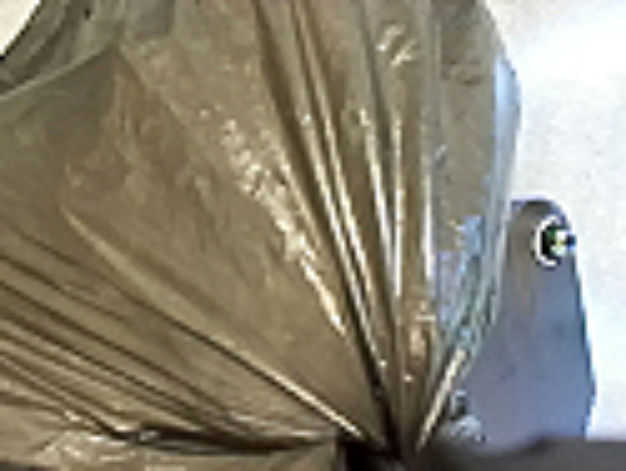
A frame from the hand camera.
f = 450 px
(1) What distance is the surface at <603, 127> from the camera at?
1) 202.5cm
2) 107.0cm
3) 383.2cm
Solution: 2
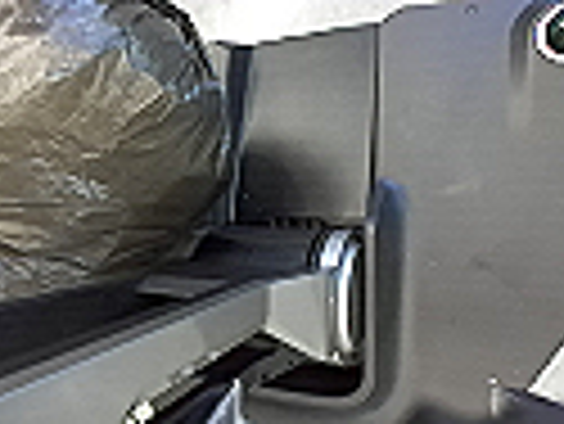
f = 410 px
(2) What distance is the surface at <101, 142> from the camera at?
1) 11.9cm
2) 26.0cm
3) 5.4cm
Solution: 2
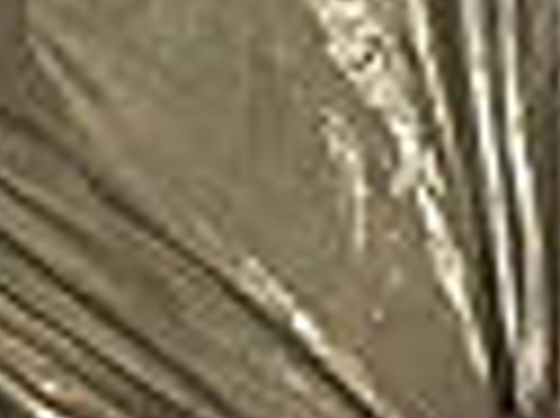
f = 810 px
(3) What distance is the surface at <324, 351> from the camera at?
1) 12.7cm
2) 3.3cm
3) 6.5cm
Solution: 1
